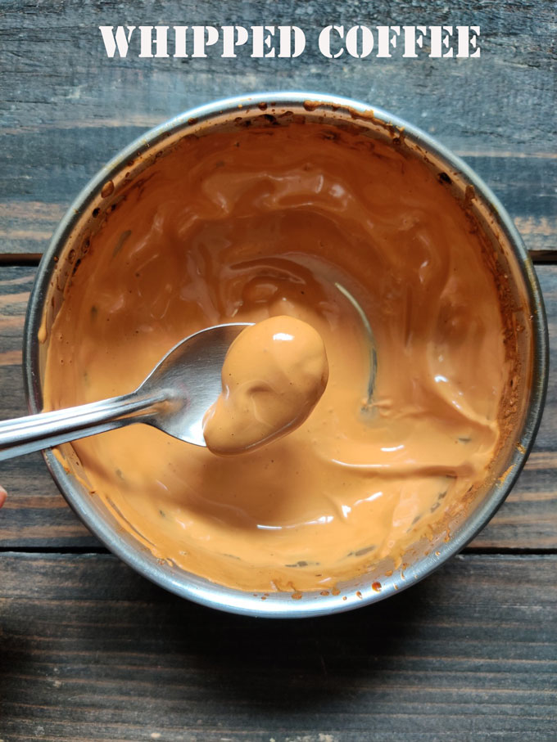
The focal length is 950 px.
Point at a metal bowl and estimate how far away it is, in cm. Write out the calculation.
Pixel: (491, 227)
Edge pixels: (142, 137), (450, 555)
Apparent size = √((450 - 142)² + (555 - 137)²) = 519 px
Physical size ≈ 14.3 cm
Depth = focal length × physical size / apparent size = 950 × 14.3 / 519 = 26.2 cm
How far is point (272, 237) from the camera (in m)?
0.306
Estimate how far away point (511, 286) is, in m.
0.265
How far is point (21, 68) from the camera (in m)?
0.303
